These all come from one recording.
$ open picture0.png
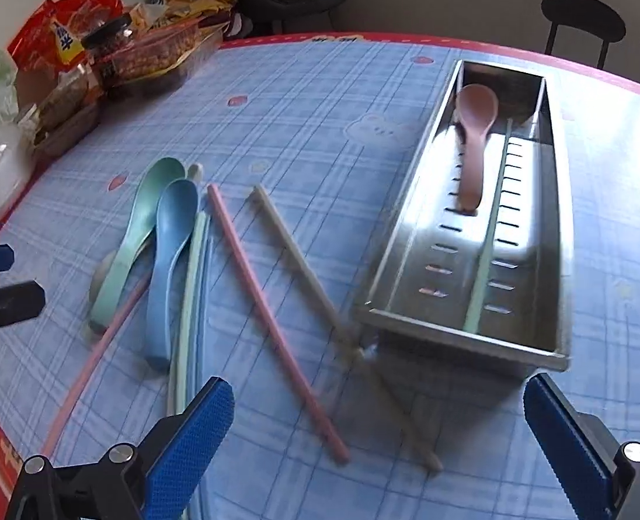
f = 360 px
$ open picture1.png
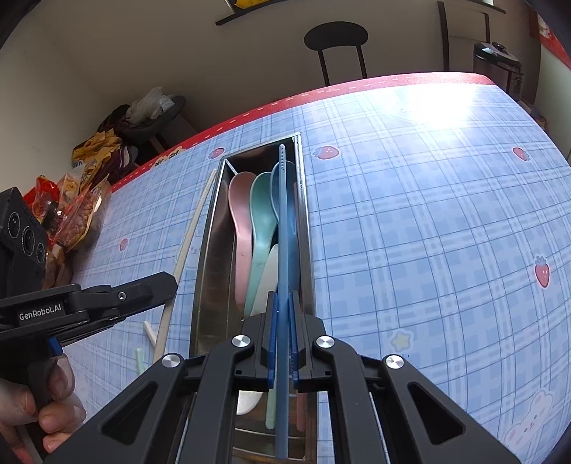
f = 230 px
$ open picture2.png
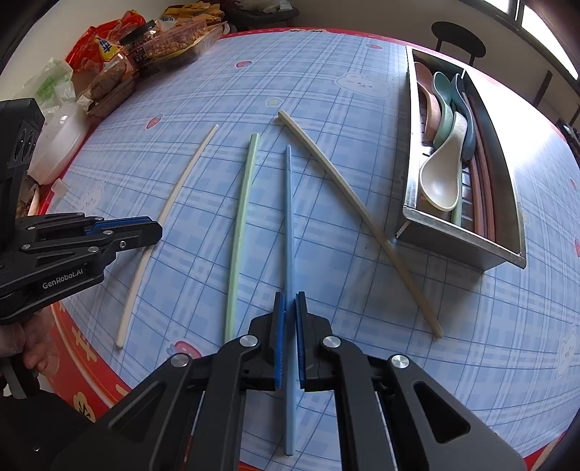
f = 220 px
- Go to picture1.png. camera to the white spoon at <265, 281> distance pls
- 17.2 cm
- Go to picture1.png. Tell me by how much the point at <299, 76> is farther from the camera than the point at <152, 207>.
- 56.3 cm
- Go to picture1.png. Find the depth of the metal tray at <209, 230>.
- 19.9 cm
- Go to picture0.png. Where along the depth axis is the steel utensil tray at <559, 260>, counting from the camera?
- 14.5 cm
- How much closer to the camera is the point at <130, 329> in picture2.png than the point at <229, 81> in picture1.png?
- 75.8 cm
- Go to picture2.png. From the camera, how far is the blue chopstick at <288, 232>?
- 14.8 cm
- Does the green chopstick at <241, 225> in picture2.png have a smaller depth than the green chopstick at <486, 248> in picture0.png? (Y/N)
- Y
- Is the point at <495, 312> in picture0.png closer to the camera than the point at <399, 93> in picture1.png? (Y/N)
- Y
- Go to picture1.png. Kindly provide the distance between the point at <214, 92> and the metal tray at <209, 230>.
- 104.7 cm
